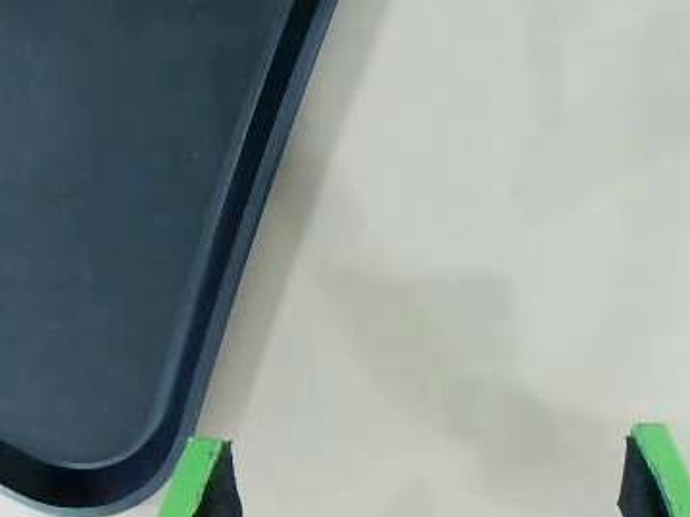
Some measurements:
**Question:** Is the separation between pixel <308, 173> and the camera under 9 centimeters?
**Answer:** no

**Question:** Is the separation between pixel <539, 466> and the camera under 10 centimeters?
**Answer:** no

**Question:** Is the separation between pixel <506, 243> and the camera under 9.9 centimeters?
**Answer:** no

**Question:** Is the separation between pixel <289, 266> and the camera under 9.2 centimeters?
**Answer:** no

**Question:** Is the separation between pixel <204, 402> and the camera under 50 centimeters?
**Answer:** yes

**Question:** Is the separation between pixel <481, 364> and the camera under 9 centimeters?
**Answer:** no

